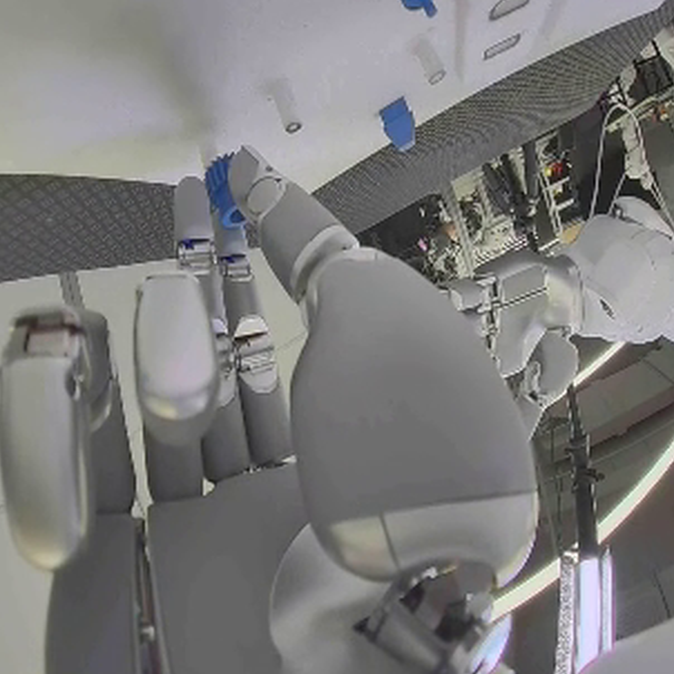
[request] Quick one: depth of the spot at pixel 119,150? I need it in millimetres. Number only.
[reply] 99
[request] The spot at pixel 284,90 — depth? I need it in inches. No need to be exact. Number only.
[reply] 5
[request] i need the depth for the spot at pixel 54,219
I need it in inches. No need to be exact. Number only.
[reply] 5
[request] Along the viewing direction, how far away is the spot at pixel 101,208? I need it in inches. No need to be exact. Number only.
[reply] 5
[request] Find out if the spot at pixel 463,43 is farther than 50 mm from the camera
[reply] Yes.
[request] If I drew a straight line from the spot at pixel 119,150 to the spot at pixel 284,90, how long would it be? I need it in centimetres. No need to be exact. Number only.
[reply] 8
